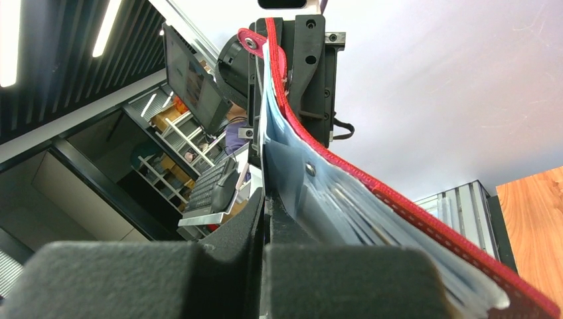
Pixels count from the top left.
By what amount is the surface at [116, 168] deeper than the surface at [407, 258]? About 4.188 metres.
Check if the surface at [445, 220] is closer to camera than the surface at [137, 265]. No.
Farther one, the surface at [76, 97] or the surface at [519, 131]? The surface at [76, 97].
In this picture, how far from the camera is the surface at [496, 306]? About 0.078 metres.
